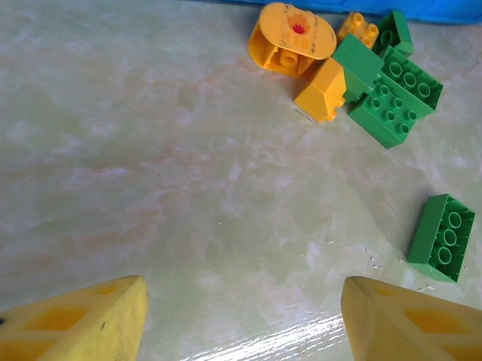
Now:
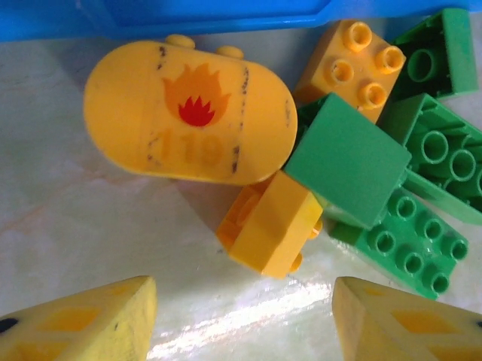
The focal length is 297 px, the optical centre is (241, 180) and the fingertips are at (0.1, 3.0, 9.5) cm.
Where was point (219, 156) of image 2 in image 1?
[307, 45]
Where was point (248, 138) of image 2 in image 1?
[318, 42]
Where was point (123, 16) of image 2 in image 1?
out of view
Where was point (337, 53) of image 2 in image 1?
[349, 24]
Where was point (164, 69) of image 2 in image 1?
[287, 12]
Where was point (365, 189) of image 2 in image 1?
[366, 71]
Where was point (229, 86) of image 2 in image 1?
[310, 22]
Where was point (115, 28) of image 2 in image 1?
out of view
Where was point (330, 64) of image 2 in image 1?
[347, 28]
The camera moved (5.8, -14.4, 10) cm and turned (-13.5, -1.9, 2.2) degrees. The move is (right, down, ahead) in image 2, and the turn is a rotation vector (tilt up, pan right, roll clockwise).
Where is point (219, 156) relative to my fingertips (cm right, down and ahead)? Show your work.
Match in image 1: (307, 45)
Lens distortion: small
Corrected for the turn = (307, 45) rotated by (13.5, 1.9, -2.2) degrees = (321, -57)
Disparity in y = -57 - 156 = -213 px
Pixels from centre = -57 - 180 = -237 px
Depth = (focal length * move down - pixels from centre * move ahead) / disparity = (297 * (-14.4) - (-237) * 10) / (-213) = (-4276.8 - (-2370)) / (-213) = -1906.8 / (-213) = 9.0 cm
Right of the camera = (x - centre x) * depth / focal length = (219 - 241) * 9.0 / 297 = -0.7 cm
Down from the camera = (y - centre y) * depth / focal length = (156 - 180) * 9.0 / 297 = -0.7 cm
Offset = (right, down, depth) - fingertips = (-0.7, -0.7, 9.0) - (0.1, 3.0, 9.5) = (-0.8, -3.7, -0.5) cm
Between the fingers? no
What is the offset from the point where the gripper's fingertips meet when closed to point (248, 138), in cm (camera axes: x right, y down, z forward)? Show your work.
Match in image 1: (318, 42)
Lens distortion: small
Corrected for the turn = (318, 42) rotated by (13.5, 1.9, -2.2) degrees = (334, -61)
Disparity in y = -61 - 138 = -199 px
Pixels from centre = -61 - 180 = -241 px
Depth = (focal length * move down - pixels from centre * move ahead) / disparity = (297 * (-14.4) - (-241) * 10) / (-199) = (-4276.8 - (-2410)) / (-199) = -1866.8 / (-199) = 9.4 cm
Right of the camera = (x - centre x) * depth / focal length = (248 - 241) * 9.4 / 297 = 0.2 cm
Down from the camera = (y - centre y) * depth / focal length = (138 - 180) * 9.4 / 297 = -1.3 cm
Offset = (right, down, depth) - fingertips = (0.2, -1.3, 9.4) - (0.1, 3.0, 9.5) = (0.1, -4.3, -0.1) cm
Between the fingers? no
